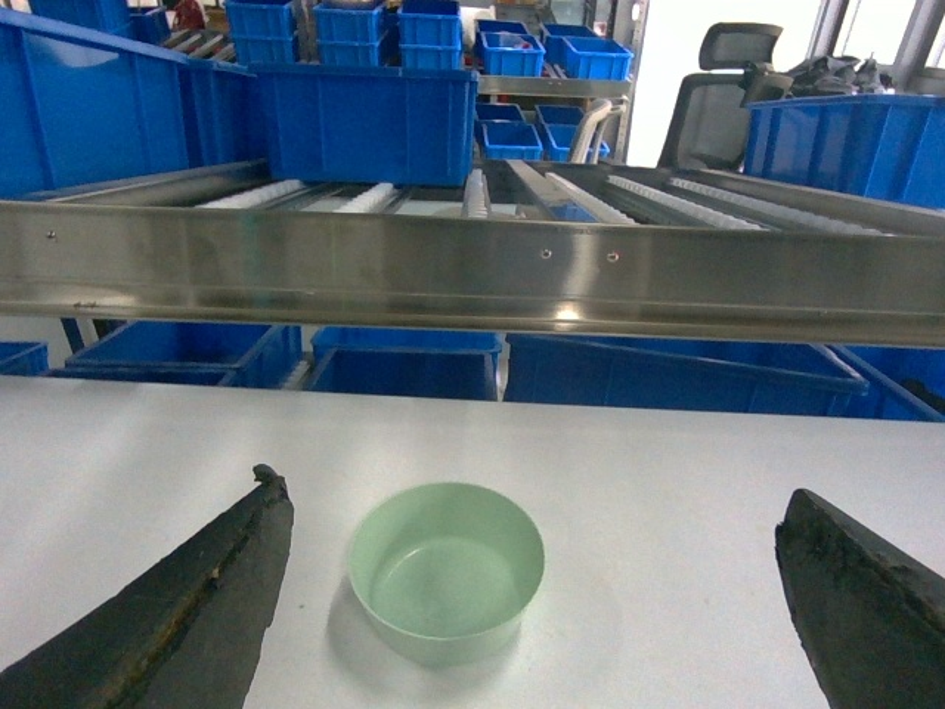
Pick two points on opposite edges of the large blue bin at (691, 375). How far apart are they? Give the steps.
True size: about 49.3 cm
Opposite edges: (509, 368), (866, 382)
Size in the image = sqrt((866 - 509)^2 + (382 - 368)^2) = 357 px
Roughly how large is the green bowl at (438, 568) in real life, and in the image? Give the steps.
True size: about 11.7 cm
Opposite edges: (357, 529), (524, 609)
Size in the image = sqrt((524 - 357)^2 + (609 - 529)^2) = 185 px
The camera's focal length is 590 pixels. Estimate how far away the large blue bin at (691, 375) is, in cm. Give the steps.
Distance from the camera = focal length * true size / size in the image = 590 * 49.3 / 357 = 81.5 cm
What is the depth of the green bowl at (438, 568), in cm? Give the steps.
Distance from the camera = focal length * true size / size in the image = 590 * 11.7 / 185 = 37.3 cm
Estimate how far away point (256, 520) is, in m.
0.09
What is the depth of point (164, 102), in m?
0.81
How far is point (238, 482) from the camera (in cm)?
47.1
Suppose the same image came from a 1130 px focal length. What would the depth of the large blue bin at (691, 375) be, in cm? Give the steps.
Distance from the camera = focal length * true size / size in the image = 1130 * 49.3 / 357 = 156.0 cm
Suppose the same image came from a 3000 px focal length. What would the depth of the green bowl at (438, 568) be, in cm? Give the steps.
Distance from the camera = focal length * true size / size in the image = 3000 * 11.7 / 185 = 189.7 cm
